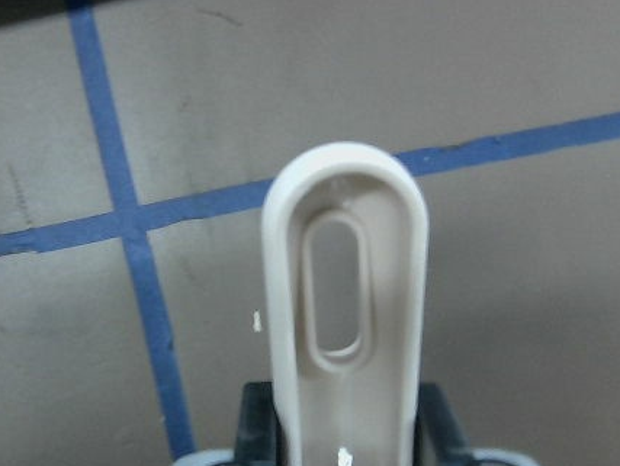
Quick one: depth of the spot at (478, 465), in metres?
The spot at (478, 465) sits about 0.113 m away.
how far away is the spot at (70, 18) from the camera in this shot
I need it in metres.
It's 0.259 m away.
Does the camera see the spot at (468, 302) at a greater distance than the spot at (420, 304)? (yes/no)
Yes
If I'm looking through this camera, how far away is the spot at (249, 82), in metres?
It's roughly 0.261 m from the lens.
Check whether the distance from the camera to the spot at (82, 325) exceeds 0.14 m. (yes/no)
Yes
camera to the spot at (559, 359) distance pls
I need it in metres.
It's 0.262 m away.
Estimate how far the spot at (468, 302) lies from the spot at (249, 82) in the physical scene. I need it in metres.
I get 0.119 m.
